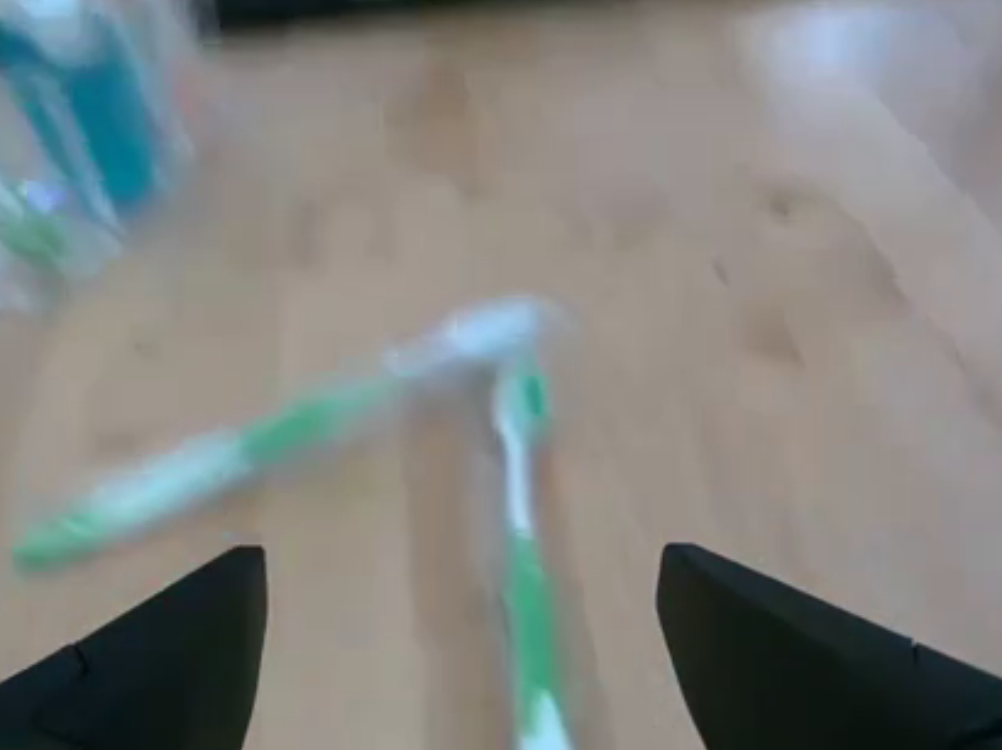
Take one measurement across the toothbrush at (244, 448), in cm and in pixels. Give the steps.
Actual size ≈ 20.5 cm
Edges: (16, 556), (547, 307)
Size in the image = √((547 − 16)² + (556 − 307)²) = 586 px
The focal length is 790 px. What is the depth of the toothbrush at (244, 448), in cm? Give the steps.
Depth = focal length × actual size ÷ size in the image = 790 × 20.5 ÷ 586 = 27.6 cm
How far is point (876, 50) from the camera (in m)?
0.392
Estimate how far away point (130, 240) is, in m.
0.357
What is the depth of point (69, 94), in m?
0.317
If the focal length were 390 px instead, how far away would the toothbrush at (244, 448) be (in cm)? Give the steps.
Depth = focal length × actual size ÷ size in the image = 390 × 20.5 ÷ 586 = 13.6 cm
